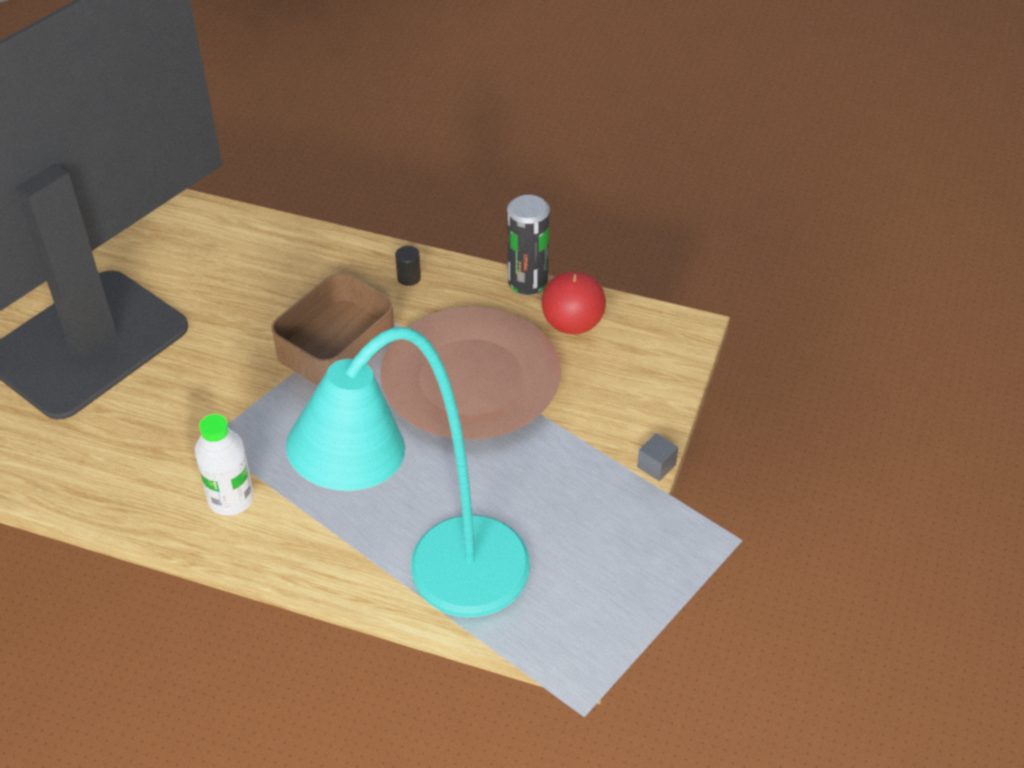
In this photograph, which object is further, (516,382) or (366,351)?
(516,382)

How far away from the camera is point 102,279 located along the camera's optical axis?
1.894m

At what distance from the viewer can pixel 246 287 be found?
1897 mm

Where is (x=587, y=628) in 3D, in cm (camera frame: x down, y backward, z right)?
(26.3, -154.3, 8.1)

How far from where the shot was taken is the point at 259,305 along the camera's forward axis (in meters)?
1.875

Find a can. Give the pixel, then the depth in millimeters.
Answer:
(528,244), 1813 millimeters

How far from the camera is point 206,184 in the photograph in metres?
3.290

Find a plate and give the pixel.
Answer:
[480, 369]

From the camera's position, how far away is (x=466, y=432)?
1.711 metres

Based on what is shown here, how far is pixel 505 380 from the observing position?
177.9 centimetres

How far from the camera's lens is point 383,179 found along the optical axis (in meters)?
3.300

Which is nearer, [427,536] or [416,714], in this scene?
[427,536]

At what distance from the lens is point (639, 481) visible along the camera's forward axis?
1.677 metres

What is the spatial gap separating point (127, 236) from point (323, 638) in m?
0.847

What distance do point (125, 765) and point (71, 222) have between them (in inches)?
41.21

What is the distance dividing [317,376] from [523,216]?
1.063ft

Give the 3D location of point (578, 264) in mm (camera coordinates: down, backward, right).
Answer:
(-259, -3108, 144)

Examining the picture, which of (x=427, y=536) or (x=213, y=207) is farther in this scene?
(x=213, y=207)

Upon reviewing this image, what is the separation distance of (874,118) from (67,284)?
2.294 m
